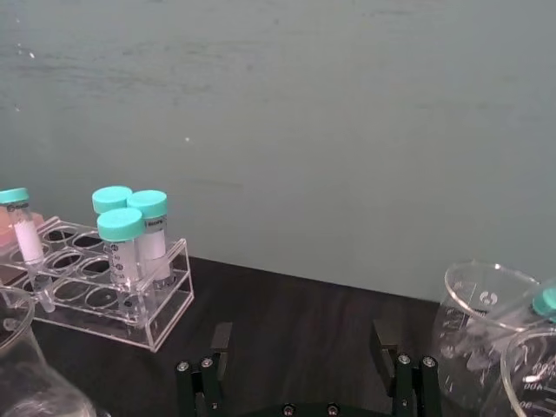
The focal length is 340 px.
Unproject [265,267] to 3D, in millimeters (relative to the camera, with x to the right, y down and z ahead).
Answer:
(-27, 130, 767)

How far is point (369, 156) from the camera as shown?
1.952 feet

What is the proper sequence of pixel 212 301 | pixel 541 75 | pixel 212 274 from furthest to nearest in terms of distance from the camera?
pixel 541 75, pixel 212 274, pixel 212 301

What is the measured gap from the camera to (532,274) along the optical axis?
2.019ft

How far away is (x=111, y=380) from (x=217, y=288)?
0.131 meters

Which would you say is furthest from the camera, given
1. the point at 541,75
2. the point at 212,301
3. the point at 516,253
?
the point at 516,253

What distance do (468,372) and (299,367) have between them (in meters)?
0.134

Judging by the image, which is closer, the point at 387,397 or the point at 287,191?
the point at 387,397

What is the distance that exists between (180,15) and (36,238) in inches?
17.18

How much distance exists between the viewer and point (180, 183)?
0.721 meters

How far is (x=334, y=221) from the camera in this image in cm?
66.9

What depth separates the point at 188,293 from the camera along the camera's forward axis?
0.357m

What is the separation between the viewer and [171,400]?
0.271 m

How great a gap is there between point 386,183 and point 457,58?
0.722ft

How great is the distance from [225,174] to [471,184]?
0.445 metres

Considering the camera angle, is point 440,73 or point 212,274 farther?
point 440,73

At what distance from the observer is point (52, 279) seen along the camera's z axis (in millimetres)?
328

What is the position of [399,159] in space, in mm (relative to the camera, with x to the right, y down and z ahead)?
(208, -85, 585)

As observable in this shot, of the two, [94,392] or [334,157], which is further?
[334,157]

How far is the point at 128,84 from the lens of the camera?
25.48 inches

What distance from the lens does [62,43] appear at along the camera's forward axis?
0.643 m

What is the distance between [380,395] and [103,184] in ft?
2.368

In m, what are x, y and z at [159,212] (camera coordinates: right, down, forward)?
(-0.100, 0.003, 0.290)
